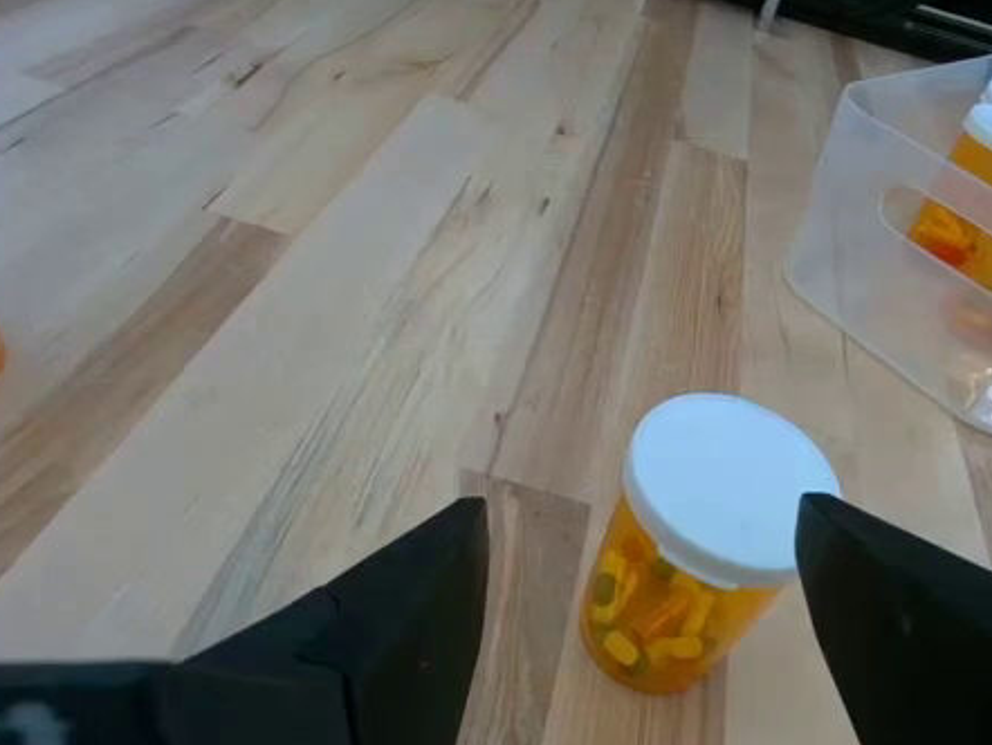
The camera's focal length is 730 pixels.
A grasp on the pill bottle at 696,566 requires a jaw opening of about 3.6 centimetres.
